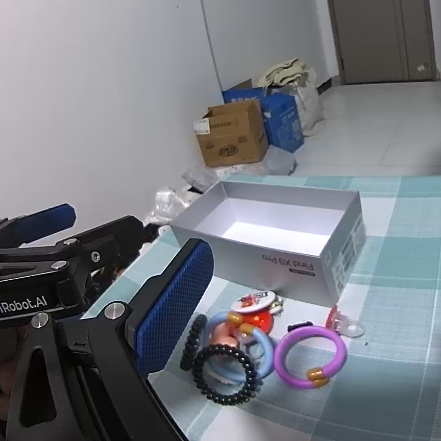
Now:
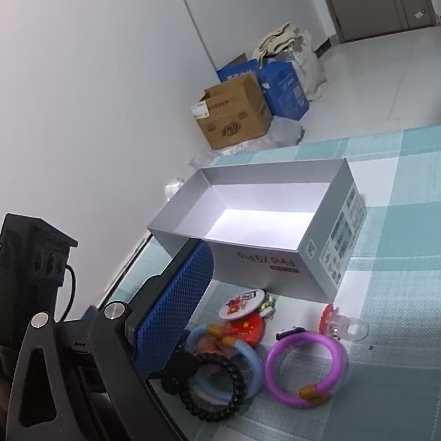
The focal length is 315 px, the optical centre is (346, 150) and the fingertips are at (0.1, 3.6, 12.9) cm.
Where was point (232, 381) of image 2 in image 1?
[243, 368]
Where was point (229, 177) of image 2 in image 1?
[246, 193]
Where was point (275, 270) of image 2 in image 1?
[292, 273]
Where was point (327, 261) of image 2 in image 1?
[337, 271]
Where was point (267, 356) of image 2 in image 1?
[277, 344]
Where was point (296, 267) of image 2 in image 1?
[313, 271]
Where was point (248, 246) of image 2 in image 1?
[274, 249]
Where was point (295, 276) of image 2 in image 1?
[310, 279]
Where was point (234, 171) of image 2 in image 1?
[250, 188]
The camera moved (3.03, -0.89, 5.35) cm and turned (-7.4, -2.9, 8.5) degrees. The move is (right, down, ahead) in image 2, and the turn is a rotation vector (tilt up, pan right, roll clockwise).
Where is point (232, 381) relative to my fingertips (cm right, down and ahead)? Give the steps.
Match in image 1: (243, 368)
Lens distortion: too large to triangulate
Estimated depth ≈ 15.0 cm
Right of the camera ≈ -7.3 cm
Down from the camera ≈ 14.7 cm
From the fingertips = (right, down, depth) - fingertips = (-7.3, 14.7, 15.0) - (0.1, 3.6, 12.9) = (-7.4, 11.1, 2.1) cm
Is that point where the fingertips would close? no
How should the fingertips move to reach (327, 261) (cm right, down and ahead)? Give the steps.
Match in image 1: (337, 271)
Lens distortion: small
With the camera's turn undone = (337, 271) rotated by (7.4, 2.9, -8.5) degrees = (367, 225)
Disparity in x = 367 - 327 = 40 px
Pixels from centre = 367 - 346 = 21 px
Depth = (focal length * move right - pixels from centre * move ahead) / disparity = (315 * 3.03 - 21 * 5.35) / 40 = (954.45 - 112.35) / 40 = 842.1 / 40 = 21.1 cm
Right of the camera ≈ -1.3 cm
Down from the camera ≈ 7.8 cm
From the fingertips = (right, down, depth) - fingertips = (-1.3, 7.8, 21.1) - (0.1, 3.6, 12.9) = (-1.4, 4.2, 8.2) cm
Is that point where the fingertips would close? no
